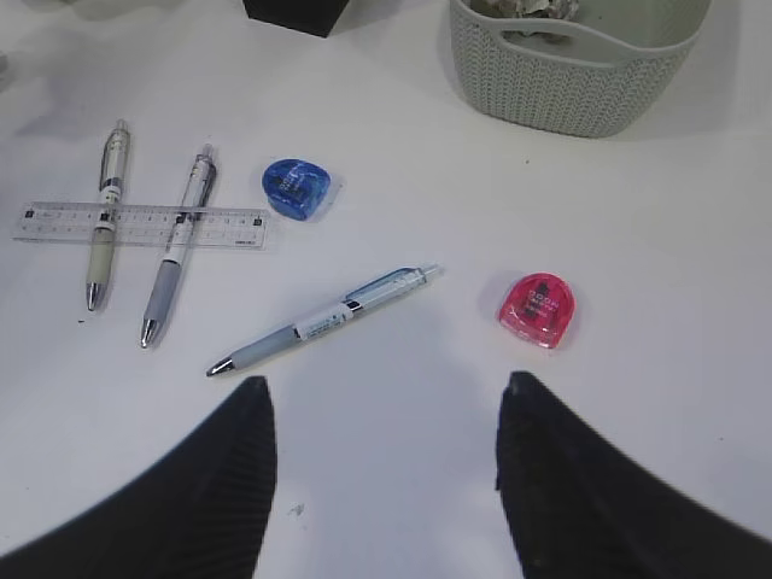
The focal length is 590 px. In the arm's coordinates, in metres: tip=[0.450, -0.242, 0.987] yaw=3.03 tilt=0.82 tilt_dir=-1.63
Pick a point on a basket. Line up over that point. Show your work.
Basket: pixel (583, 85)
Going straight down, the gripper lands at: (399, 465)
Gap right in the image ≈ 0.115 m
Gap up in the image ≈ 0.211 m
Image right, in the arm's axes = (cos(yaw), sin(yaw)) = (cos(3.03), sin(3.03)) = (-0.994, 0.111)
Image up, in the arm's axes = (-sin(yaw), cos(yaw)) = (-0.111, -0.994)
Move = gap right × image right + gap up × image up = 0.115 × (-0.994, 0.111) + 0.211 × (-0.111, -0.994) = (-0.138, -0.197) m
Target = tip + move = (0.450, -0.242) + (-0.138, -0.197) = (0.312, -0.439) m
Length of the move = √((-0.138)² + (-0.197)²) = 0.241 m
Lined up to begin with (within 0.02 m)? 0.241 ≥ 0.02, so no
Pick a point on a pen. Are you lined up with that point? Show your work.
Pen: pixel (401, 282)
Going straight down, the gripper lands at: (399, 465)
Gap right in the image ≈ 0.003 m
Gap up in the image ≈ 0.104 m
Image right, in the arm's axes = (cos(yaw), sin(yaw)) = (cos(3.03), sin(3.03)) = (-0.994, 0.111)
Image up, in the arm's axes = (-sin(yaw), cos(yaw)) = (-0.111, -0.994)
Move = gap right × image right + gap up × image up = 0.003 × (-0.994, 0.111) + 0.104 × (-0.111, -0.994) = (-0.015, -0.103) m
Target = tip + move = (0.450, -0.242) + (-0.015, -0.103) = (0.435, -0.345) m
Length of the move = √((-0.015)² + (-0.103)²) = 0.104 m
Lined up (within 0.02 m)? 0.104 ≥ 0.02, so no
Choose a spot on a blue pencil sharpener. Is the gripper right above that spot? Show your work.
Blue pencil sharpener: pixel (296, 186)
Going straight down, the gripper lands at: (399, 465)
Gap right in the image ≈ -0.063 m
Gap up in the image ≈ 0.173 m
Image right, in the arm's axes = (cos(yaw), sin(yaw)) = (cos(3.03), sin(3.03)) = (-0.994, 0.111)
Image up, in the arm's axes = (-sin(yaw), cos(yaw)) = (-0.111, -0.994)
Move = gap right × image right + gap up × image up = -0.063 × (-0.994, 0.111) + 0.173 × (-0.111, -0.994) = (0.043, -0.179) m
Target = tip + move = (0.450, -0.242) + (0.043, -0.179) = (0.493, -0.421) m
Length of the move = √(0.043² + (-0.179)²) = 0.184 m
Lined up (within 0.02 m)? 0.184 ≥ 0.02, so no
